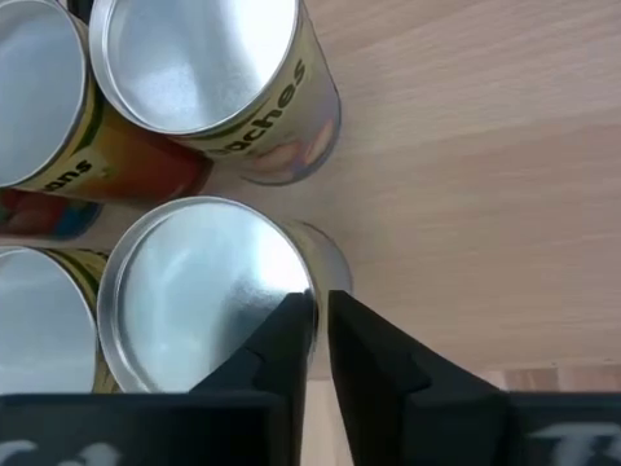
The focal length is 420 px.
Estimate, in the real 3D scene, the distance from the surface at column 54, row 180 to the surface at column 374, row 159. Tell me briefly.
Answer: The distance is about 13.9 centimetres.
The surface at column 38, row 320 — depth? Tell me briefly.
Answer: It's about 12.6 centimetres away.
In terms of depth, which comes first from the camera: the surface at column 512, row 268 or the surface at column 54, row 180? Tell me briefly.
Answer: Pretty sure it's the surface at column 54, row 180.
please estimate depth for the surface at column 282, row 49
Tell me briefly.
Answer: Roughly 11.5 centimetres.
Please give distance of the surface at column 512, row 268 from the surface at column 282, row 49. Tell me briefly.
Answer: Estimated: 14.3 centimetres.
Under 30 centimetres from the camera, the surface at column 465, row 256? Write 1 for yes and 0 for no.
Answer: 1
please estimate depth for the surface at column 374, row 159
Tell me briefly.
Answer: Depth: 20.7 centimetres.
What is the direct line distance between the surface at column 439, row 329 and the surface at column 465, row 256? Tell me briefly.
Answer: Best guess: 3.6 centimetres.
